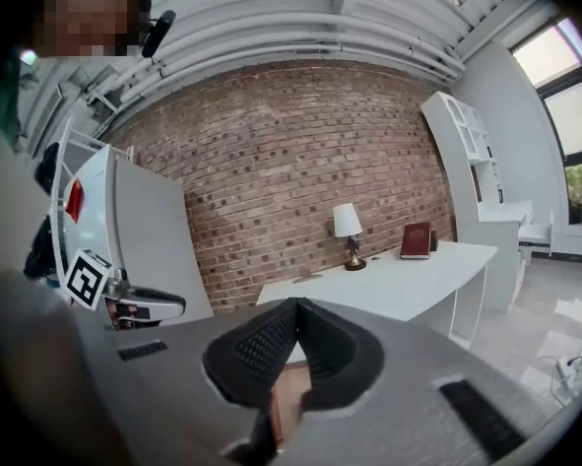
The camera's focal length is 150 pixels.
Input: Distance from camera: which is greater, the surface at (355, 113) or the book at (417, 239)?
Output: surface at (355, 113)
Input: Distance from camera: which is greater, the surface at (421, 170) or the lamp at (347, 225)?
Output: surface at (421, 170)
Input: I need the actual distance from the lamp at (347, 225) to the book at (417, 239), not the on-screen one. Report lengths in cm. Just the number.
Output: 40.5
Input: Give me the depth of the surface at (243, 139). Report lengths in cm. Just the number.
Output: 87.6
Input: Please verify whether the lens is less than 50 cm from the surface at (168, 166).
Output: no
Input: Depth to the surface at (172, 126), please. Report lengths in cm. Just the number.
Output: 84.8
